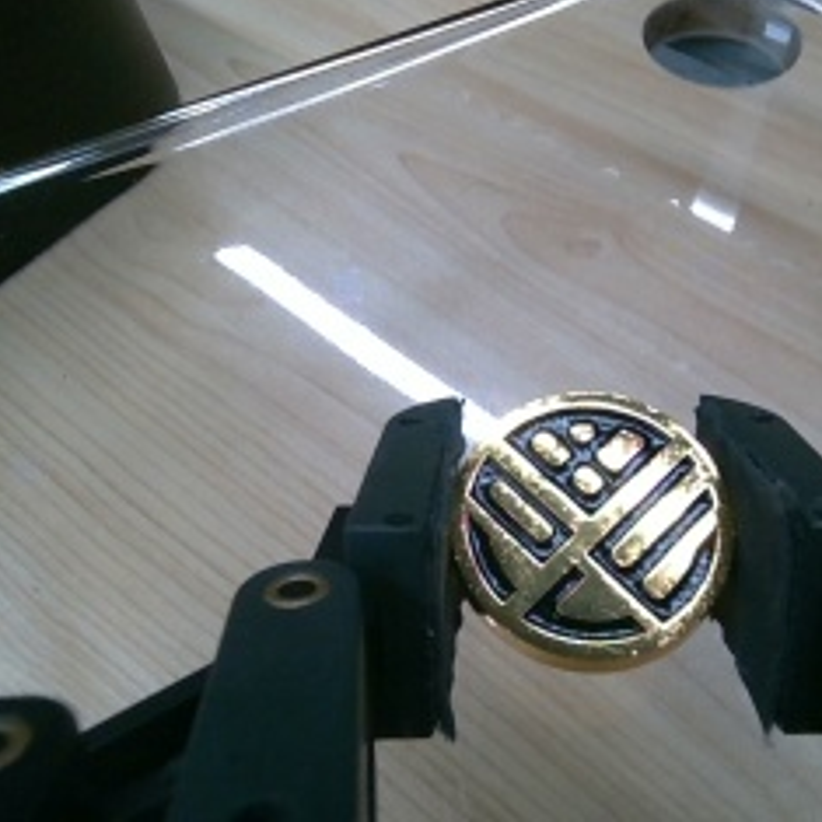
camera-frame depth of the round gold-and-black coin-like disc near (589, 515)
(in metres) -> It's about 0.076 metres away.
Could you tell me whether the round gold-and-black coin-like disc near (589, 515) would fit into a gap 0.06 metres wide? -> Yes.
